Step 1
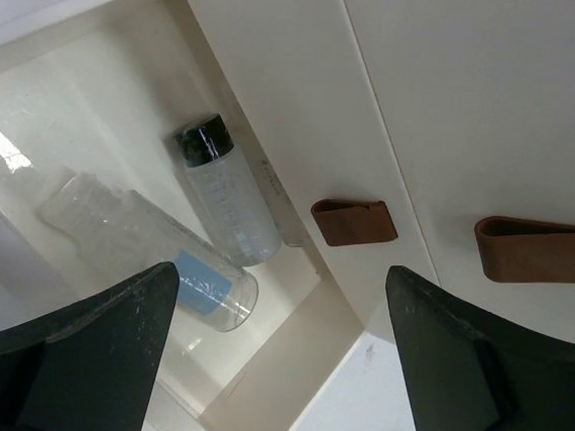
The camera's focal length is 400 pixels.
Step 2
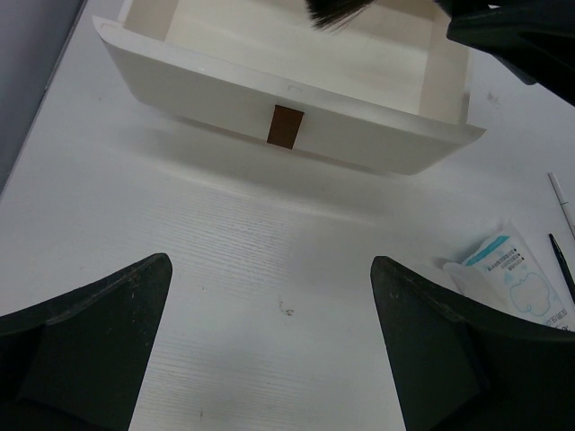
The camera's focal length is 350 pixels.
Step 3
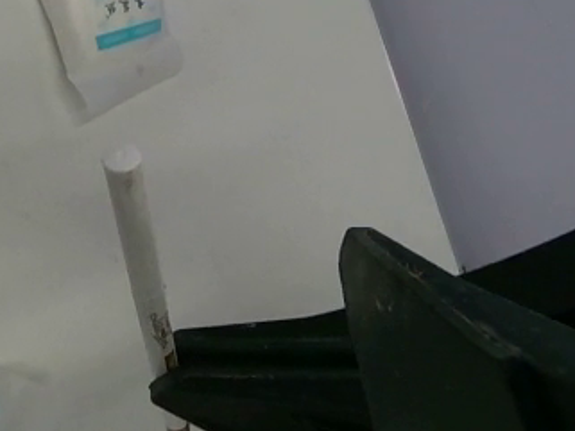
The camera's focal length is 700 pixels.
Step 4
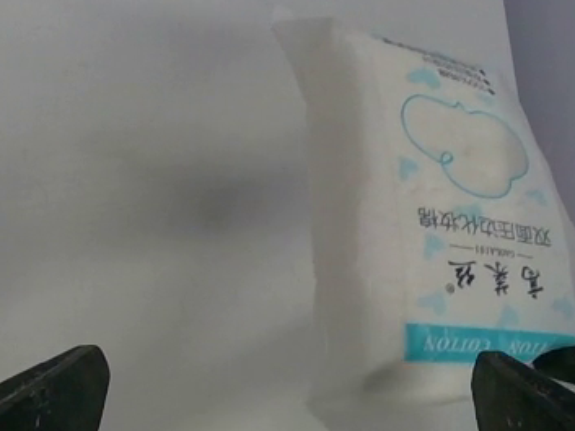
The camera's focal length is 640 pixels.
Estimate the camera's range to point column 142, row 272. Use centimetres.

Roughly 34.3 centimeters

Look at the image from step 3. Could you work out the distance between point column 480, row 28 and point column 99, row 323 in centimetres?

Roughly 51.0 centimeters

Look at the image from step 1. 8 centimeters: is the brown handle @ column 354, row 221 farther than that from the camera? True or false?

True

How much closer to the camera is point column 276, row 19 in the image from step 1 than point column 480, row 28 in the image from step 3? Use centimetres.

60.3 centimeters

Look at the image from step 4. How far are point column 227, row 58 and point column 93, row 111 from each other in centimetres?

Roughly 10.3 centimeters

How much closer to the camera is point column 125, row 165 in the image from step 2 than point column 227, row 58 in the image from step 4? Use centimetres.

6.3 centimeters

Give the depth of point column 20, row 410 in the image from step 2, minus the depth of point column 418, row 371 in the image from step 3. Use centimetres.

-4.3 centimeters

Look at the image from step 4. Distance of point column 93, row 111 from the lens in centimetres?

Roughly 33.7 centimeters

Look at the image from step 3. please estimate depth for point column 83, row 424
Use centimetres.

Roughly 42.6 centimeters

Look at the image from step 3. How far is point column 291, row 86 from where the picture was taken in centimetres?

Roughly 62.8 centimeters

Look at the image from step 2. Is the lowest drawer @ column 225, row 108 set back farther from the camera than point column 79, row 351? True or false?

True

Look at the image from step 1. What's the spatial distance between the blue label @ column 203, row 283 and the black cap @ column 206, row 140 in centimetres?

Roughly 7.8 centimeters

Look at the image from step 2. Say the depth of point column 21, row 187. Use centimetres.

Roughly 32.6 centimeters

